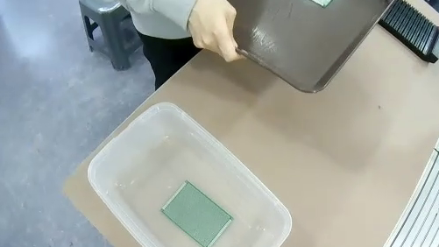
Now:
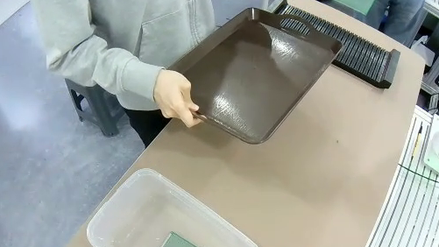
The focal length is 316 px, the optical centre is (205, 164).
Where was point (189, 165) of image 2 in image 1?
[215, 106]
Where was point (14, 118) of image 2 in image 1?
[20, 44]
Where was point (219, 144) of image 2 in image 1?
[251, 88]
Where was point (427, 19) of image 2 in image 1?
out of view
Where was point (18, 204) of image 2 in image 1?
[15, 134]
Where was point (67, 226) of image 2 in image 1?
[64, 161]
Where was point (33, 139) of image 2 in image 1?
[38, 67]
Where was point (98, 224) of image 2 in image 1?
[102, 163]
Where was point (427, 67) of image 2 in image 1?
out of view
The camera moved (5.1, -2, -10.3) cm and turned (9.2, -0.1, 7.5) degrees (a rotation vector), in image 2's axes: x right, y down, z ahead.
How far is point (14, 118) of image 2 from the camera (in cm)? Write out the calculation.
Same point in image 1: (20, 44)
Lens distortion: too large to triangulate
Estimated depth ≈ 196.1 cm
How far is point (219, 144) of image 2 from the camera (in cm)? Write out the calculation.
Same point in image 1: (251, 88)
Lens distortion: small
Corrected for the turn = (251, 88) rotated by (-9.2, 0.1, -7.5) degrees = (244, 135)
Shift in x = 244 − 219 = 25 px
Pixels from centre = 244 − 205 = 39 px
Depth = (focal length × move right − pixels from centre × move ahead) / shift = (316 × 5.1 − 39 × (-10.3)) / 25 = (1611.6 − (-401.7)) / 25 = 2013.3 / 25 = 80.5 cm
